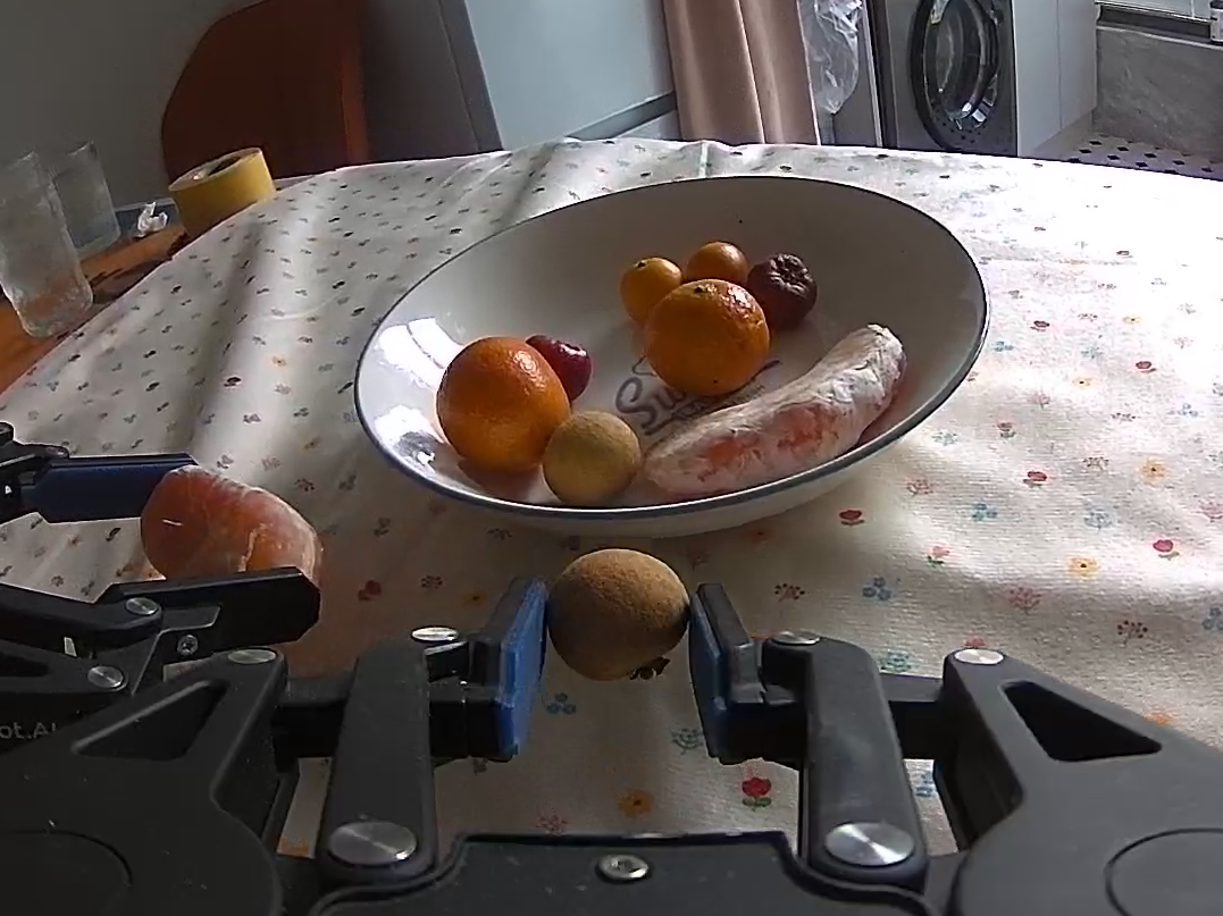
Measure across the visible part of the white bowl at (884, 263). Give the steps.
Real size ~ 19.2 cm
Edges: (356, 410), (985, 310)
Apparent size = sqrt((985 - 356)**2 + (410 - 310)**2) = 637 px
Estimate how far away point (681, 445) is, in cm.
23.5
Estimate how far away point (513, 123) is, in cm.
108.2
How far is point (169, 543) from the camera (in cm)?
19.9
